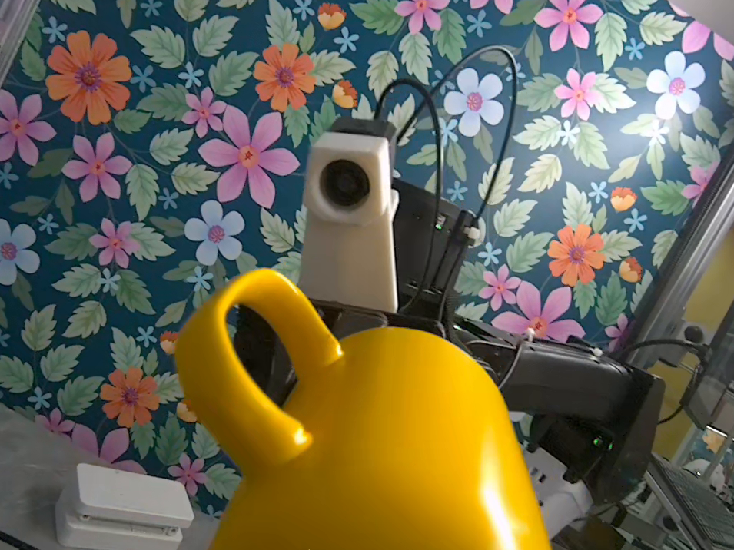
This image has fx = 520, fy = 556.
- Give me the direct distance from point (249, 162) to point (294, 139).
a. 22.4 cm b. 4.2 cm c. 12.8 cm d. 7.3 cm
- d. 7.3 cm
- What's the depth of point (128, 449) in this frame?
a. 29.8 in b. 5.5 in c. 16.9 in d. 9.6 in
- a. 29.8 in
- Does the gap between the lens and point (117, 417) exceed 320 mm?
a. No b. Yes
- b. Yes
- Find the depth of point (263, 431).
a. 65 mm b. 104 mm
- b. 104 mm
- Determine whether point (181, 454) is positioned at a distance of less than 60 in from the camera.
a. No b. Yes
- b. Yes
